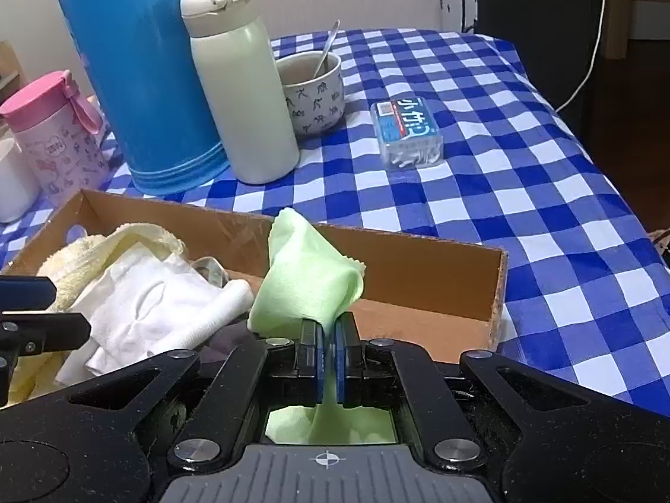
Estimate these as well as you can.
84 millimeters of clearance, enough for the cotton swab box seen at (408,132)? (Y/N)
Y
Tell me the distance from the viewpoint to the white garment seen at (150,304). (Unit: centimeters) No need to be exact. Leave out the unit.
25
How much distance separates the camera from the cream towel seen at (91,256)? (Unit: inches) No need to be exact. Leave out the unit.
9
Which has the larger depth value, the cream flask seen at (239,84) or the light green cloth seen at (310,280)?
cream flask
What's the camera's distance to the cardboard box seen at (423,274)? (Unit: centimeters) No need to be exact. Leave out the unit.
25
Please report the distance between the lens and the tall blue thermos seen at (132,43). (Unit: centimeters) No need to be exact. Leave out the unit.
34
